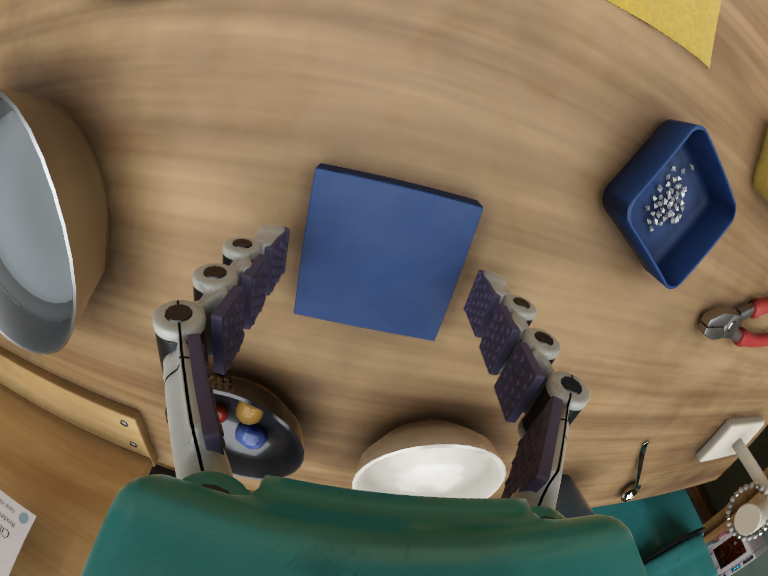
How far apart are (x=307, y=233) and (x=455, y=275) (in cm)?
7.2

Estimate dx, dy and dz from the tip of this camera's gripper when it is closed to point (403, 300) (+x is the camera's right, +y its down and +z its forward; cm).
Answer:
(1.1, 0.8, 2.4)

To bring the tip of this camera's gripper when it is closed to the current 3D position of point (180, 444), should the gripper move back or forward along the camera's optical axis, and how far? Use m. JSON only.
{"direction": "back", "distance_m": 0.091}

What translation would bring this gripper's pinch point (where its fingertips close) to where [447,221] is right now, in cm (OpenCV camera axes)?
(2.9, -2.7, 0.4)

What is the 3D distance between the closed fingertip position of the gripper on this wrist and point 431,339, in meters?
0.05

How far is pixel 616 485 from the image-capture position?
0.32 meters

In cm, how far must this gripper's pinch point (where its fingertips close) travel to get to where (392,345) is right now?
6.5

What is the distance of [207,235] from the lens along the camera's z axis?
17.0 cm

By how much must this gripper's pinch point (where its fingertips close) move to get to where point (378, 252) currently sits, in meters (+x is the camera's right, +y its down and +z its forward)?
(-0.001, -0.014, 0.011)

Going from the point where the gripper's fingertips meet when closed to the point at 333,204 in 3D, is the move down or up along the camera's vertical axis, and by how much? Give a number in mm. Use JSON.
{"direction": "up", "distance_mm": 34}

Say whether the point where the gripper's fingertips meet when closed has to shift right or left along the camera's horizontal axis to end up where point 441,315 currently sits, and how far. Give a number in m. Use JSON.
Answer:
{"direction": "right", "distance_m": 0.030}

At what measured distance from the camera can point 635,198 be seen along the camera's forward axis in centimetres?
13.0

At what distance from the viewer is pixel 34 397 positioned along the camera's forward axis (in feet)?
0.78

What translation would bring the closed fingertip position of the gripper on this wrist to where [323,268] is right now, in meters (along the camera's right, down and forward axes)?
(-0.027, -0.007, 0.015)

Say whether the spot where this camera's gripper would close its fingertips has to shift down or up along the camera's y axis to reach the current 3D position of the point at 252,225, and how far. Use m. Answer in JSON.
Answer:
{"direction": "up", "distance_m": 0.029}

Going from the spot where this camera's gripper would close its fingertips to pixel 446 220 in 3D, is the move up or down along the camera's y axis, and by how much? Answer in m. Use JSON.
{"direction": "up", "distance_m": 0.027}

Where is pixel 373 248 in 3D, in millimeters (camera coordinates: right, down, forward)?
(-5, -18, 160)

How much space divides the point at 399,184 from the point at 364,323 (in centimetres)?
7.2

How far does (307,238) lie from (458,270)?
0.235ft

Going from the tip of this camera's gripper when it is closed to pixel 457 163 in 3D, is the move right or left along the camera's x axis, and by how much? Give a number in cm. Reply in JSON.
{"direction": "right", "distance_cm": 3.5}
